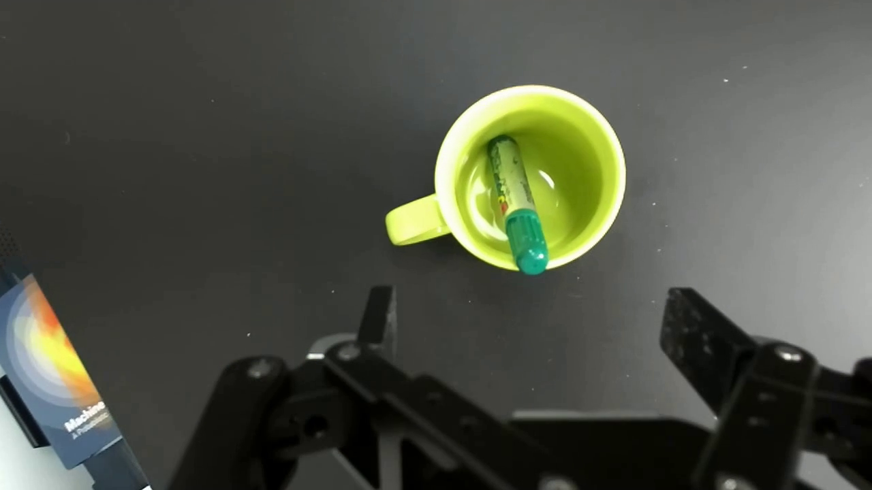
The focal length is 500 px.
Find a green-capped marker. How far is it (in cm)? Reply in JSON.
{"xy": [528, 246], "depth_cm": 21.7}
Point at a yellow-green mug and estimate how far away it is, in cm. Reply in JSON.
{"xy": [561, 131], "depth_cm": 26.3}
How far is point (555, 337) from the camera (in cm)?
32.4
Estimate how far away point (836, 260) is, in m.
0.298
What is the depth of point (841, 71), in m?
0.295
